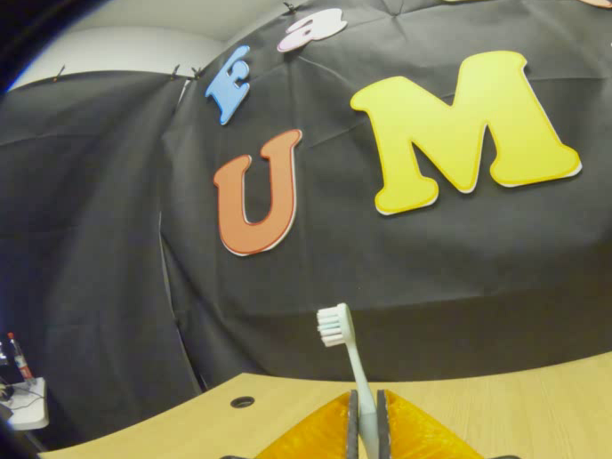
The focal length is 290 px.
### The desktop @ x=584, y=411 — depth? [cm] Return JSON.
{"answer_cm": 14.2}

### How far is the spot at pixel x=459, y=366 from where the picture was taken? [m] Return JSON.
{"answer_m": 0.395}

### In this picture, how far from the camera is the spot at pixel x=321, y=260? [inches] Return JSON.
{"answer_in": 23.4}

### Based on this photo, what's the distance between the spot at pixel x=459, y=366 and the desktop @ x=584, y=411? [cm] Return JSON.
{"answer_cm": 26.1}

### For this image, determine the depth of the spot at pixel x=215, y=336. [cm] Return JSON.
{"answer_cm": 83.0}

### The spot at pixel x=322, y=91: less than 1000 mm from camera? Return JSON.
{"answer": true}

